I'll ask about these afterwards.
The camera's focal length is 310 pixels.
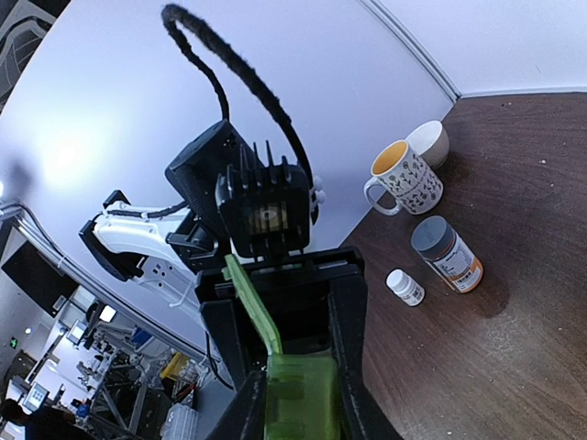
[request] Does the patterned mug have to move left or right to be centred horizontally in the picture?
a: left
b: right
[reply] a
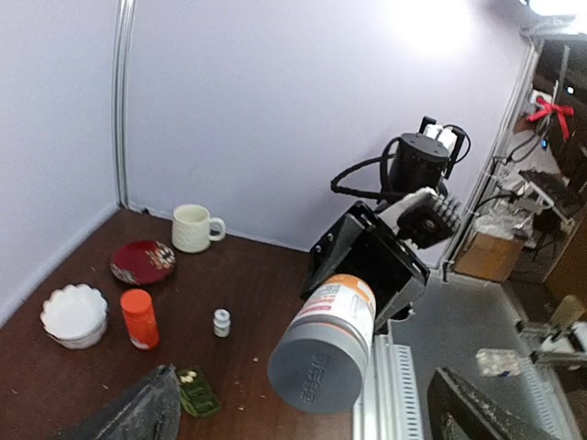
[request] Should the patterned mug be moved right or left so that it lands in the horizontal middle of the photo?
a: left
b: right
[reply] b
